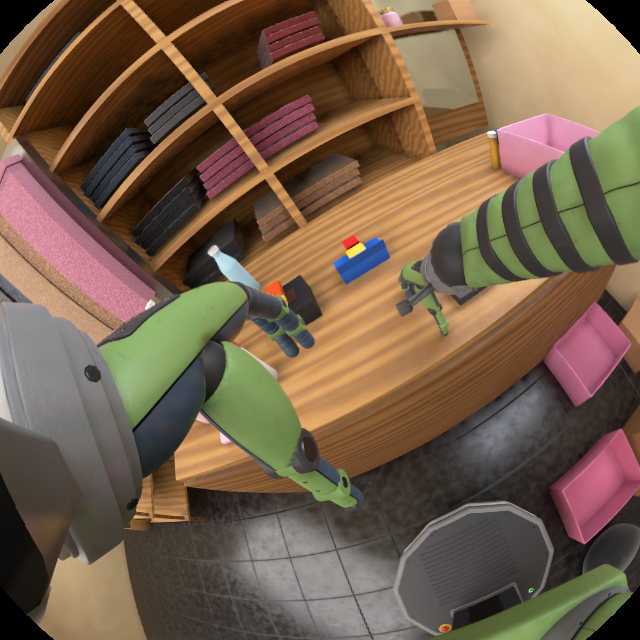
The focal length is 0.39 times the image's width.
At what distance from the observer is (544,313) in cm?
46.8

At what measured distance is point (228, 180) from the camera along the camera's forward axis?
2.734ft

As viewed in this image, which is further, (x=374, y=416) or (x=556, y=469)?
(x=556, y=469)

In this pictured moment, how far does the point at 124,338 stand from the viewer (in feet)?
0.181

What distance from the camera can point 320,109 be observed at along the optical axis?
104.3 cm

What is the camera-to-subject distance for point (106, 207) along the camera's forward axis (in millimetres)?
615

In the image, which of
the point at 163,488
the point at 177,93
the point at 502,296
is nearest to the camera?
the point at 502,296

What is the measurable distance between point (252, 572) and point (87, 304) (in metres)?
1.727

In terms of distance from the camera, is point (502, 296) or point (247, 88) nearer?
point (502, 296)

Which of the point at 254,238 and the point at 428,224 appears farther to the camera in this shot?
the point at 254,238

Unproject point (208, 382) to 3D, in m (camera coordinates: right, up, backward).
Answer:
(-0.035, -0.020, -0.072)

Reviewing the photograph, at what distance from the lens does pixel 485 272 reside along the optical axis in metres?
0.182

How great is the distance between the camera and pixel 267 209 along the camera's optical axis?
104.1 centimetres

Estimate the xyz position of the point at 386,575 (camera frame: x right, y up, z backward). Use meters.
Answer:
(0.317, -1.218, -0.718)

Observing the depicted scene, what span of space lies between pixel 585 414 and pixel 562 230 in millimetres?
1378

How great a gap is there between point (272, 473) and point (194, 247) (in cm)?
158.3

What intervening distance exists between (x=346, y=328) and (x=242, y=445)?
50.5 centimetres

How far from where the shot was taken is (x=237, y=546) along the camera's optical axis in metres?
1.086

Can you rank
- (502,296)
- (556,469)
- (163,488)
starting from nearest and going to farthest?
(502,296)
(556,469)
(163,488)

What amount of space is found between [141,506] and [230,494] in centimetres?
64.3

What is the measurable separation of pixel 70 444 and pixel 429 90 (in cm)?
149.1

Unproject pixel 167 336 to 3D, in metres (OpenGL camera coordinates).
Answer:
(-0.043, -0.005, -0.062)

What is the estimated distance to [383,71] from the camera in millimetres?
634
